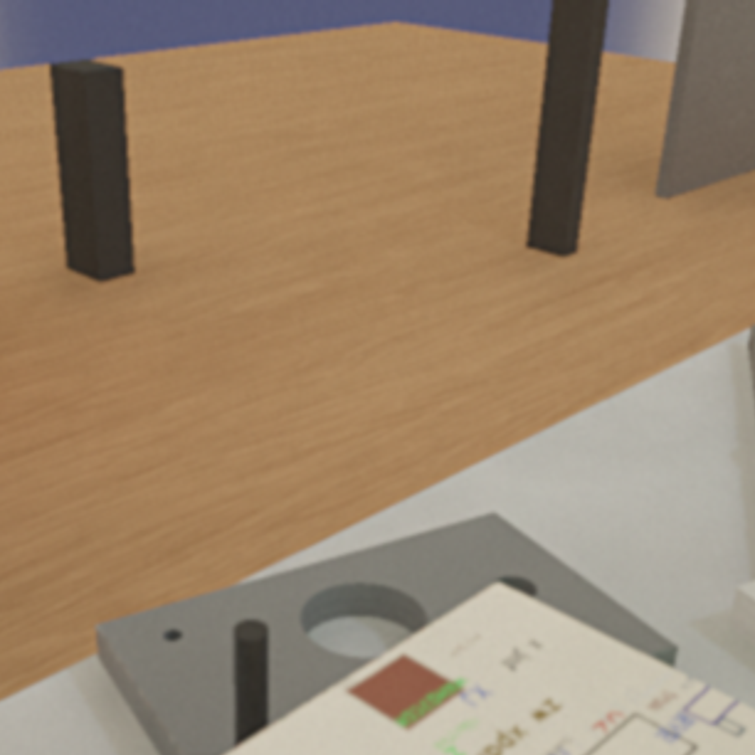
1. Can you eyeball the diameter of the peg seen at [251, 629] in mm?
6
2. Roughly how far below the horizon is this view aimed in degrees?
23
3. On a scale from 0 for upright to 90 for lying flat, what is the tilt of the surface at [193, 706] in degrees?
90
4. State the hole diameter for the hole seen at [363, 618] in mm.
29
